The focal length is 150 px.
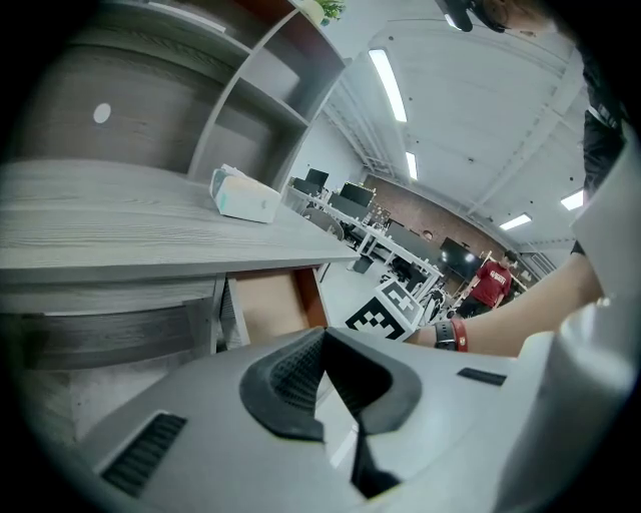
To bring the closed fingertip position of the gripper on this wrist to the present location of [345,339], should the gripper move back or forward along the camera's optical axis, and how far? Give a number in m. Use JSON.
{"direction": "back", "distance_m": 0.023}

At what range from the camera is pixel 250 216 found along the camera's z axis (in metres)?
0.21

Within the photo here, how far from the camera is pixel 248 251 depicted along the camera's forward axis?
5.66 inches

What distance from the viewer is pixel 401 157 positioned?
10.492ft

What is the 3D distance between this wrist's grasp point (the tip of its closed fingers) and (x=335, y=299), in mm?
1527

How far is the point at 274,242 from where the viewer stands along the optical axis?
0.631 ft

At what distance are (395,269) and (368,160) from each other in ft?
11.39

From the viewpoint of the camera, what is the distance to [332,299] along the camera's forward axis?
1547mm

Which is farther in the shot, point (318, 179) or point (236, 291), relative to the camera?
point (318, 179)

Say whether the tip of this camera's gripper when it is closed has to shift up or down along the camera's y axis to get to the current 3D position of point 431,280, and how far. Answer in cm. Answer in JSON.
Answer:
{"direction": "down", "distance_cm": 30.0}

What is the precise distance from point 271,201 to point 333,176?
4.42 metres

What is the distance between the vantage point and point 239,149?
0.39 m

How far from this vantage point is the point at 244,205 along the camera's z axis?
0.646 feet

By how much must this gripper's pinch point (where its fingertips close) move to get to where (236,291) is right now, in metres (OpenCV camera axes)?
(-0.118, -0.006, 0.072)

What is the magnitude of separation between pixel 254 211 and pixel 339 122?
3.96m

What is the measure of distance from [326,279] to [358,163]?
4.24 metres

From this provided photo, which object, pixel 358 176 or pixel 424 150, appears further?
pixel 358 176

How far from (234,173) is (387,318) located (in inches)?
10.97

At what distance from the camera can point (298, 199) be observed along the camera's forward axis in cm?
367.1

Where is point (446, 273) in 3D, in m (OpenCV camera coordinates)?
(3.531, 0.496, 3.527)

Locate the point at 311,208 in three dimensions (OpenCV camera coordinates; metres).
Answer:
(-0.096, -0.523, 1.650)

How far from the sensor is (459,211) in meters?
3.35

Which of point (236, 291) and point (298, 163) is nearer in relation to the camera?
point (236, 291)

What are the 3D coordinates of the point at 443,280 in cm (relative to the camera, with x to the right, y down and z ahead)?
(347.3, 69.9, 357.5)

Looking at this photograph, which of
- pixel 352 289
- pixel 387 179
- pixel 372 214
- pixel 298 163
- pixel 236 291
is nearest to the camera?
pixel 236 291

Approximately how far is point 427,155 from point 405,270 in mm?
2551

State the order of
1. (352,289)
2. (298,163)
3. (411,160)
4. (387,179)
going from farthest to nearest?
(387,179) → (298,163) → (411,160) → (352,289)
